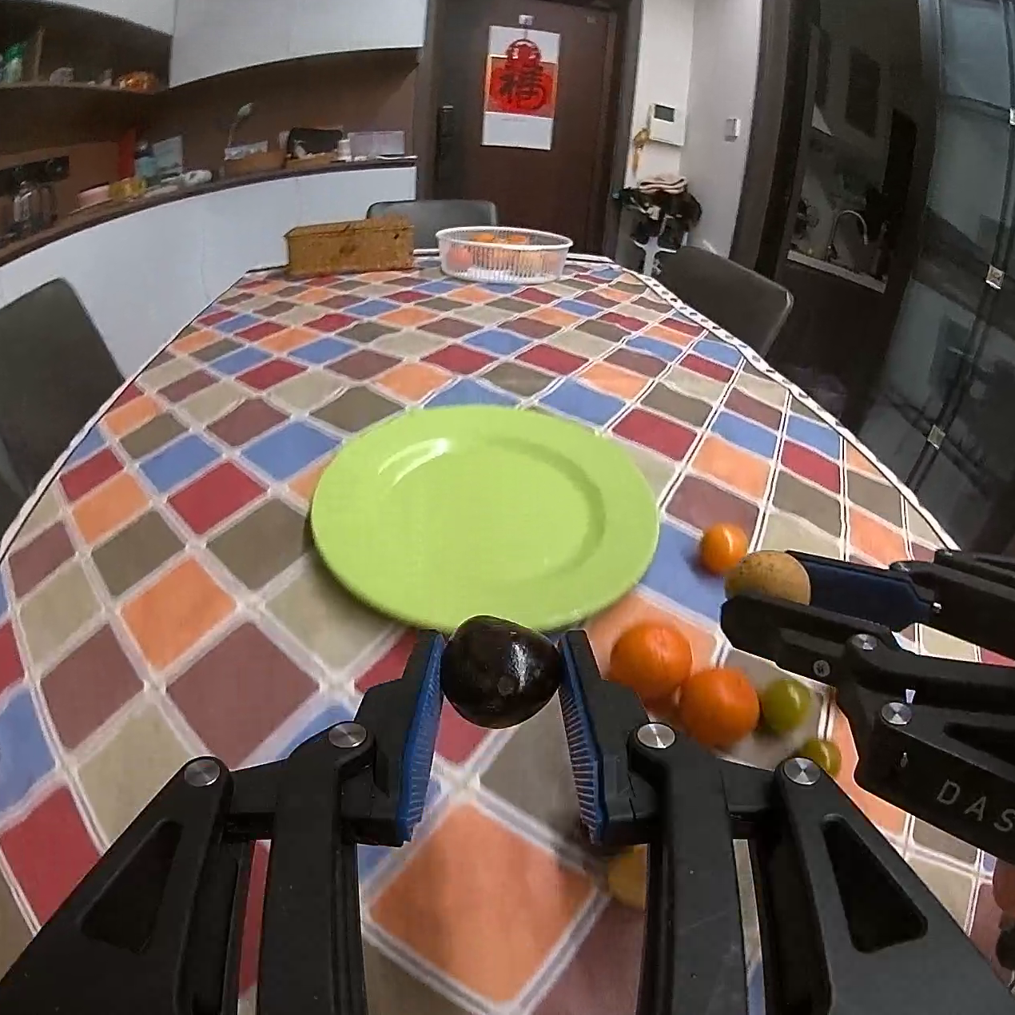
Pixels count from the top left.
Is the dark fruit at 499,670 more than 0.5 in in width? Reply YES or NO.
YES.
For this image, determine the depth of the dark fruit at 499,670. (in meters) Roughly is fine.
About 0.11 m.
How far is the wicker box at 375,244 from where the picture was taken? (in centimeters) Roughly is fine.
That's 83 cm.
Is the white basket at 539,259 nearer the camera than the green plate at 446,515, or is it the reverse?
The green plate is closer.
